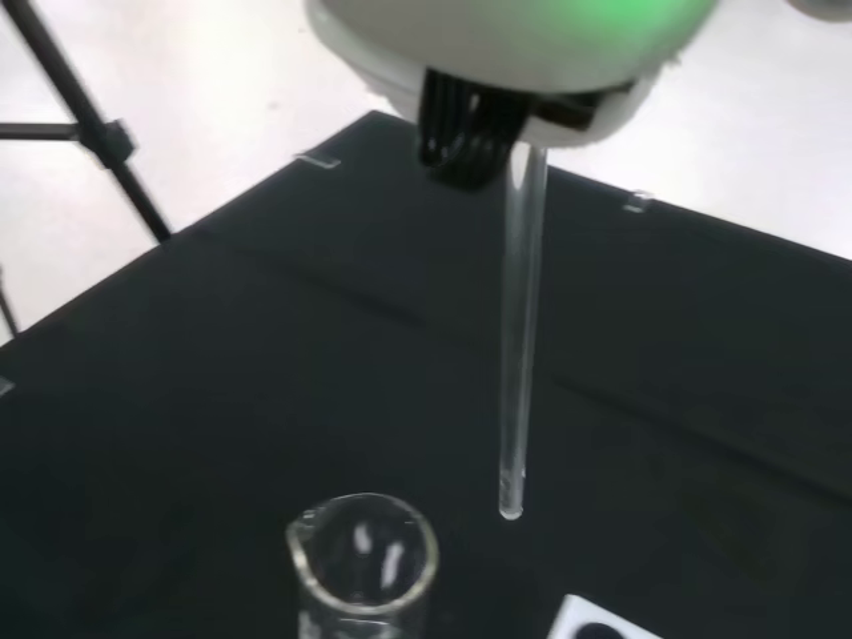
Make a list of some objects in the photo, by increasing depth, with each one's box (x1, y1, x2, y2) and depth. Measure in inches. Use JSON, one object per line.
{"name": "clear glass beaker", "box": [286, 494, 439, 639], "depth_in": 17.4}
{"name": "black tripod", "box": [0, 0, 170, 334], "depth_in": 28.7}

